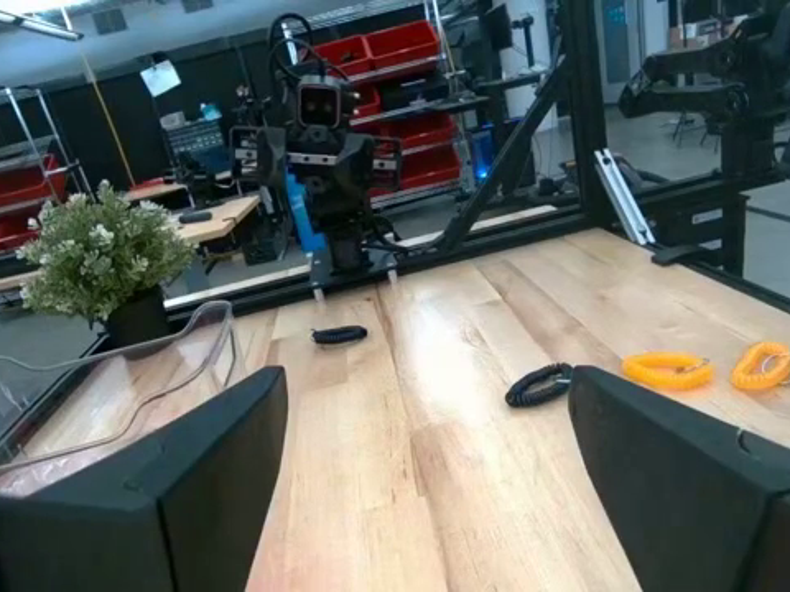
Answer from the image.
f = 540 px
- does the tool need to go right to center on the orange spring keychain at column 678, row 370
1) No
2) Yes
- 2) Yes
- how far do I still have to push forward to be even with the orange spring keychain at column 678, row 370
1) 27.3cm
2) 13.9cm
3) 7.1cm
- 1) 27.3cm
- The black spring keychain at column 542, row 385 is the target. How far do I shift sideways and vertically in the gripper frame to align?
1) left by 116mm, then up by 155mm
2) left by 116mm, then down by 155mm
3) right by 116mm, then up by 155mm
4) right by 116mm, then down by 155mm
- 4) right by 116mm, then down by 155mm
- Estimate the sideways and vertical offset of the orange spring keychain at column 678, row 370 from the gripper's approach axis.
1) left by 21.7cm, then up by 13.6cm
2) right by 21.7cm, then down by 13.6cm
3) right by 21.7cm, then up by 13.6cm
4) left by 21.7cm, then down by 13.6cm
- 2) right by 21.7cm, then down by 13.6cm
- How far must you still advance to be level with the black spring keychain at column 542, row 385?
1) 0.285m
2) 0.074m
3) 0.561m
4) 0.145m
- 1) 0.285m
